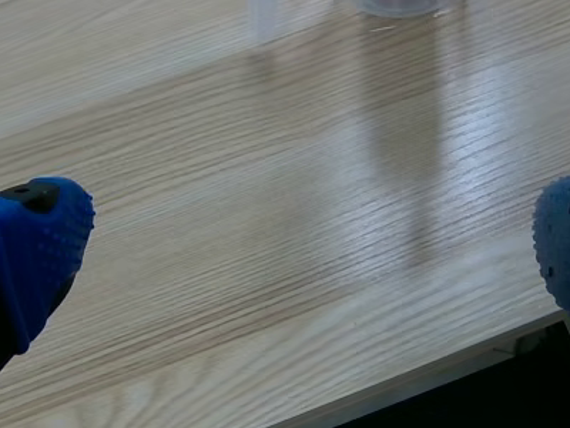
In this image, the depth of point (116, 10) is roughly thirty-seven centimetres.
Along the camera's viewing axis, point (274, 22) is thirty-one centimetres out.
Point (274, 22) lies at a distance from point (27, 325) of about twenty-six centimetres.
